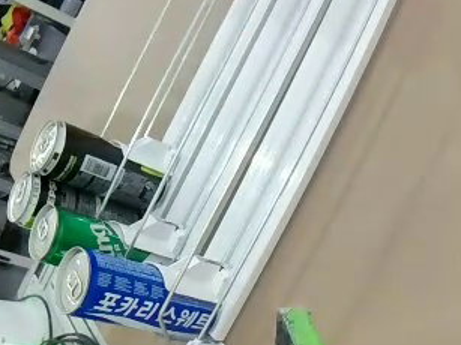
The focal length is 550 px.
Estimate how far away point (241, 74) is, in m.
0.53
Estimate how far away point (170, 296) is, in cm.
40.9
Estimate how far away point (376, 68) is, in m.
0.41
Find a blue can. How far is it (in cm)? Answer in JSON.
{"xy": [110, 288], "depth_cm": 38.9}
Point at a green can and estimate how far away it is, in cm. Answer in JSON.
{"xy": [60, 231], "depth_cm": 45.2}
